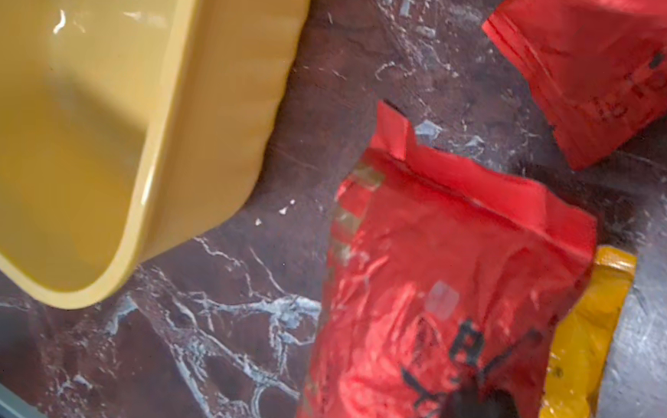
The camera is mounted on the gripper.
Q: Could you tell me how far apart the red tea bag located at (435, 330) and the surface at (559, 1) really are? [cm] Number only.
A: 9.1
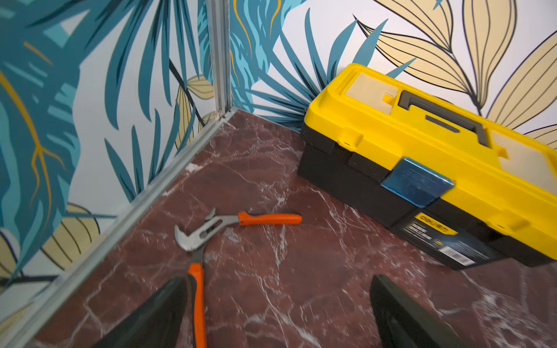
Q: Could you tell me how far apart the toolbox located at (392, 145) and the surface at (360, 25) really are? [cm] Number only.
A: 22.5
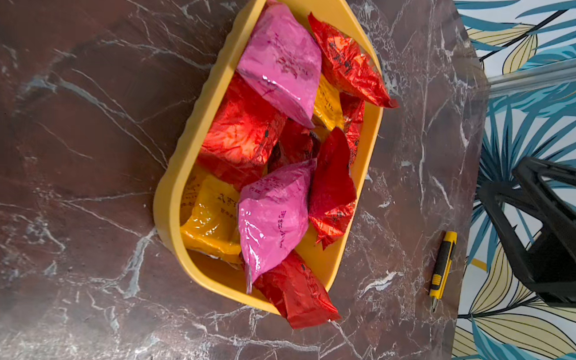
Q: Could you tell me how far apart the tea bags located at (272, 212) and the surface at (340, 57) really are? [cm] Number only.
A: 14.1
